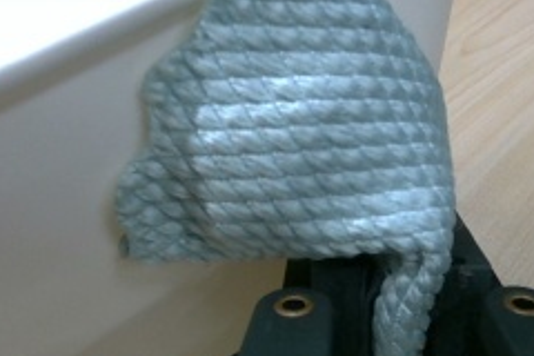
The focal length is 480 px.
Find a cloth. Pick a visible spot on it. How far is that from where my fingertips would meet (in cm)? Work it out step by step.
Where the fingertips would meet: at (384, 221), depth ~ 11.2 cm
Cloth: at (297, 136), depth ~ 7.4 cm
Ahead = object depth - fingertip depth = 7.4 - 11.2 = -3.8 cm
Right of the fingertips ~ -1.7 cm
Down from the fingertips ~ -1.5 cm
Distance = sqrt(ahead**2 + right**2 + down**2) = sqrt((-3.8)**2 + (-1.7)**2 + (-1.5)**2) = 4.4 cm
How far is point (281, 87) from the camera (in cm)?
7.2
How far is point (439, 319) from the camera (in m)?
0.080
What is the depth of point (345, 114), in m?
0.074
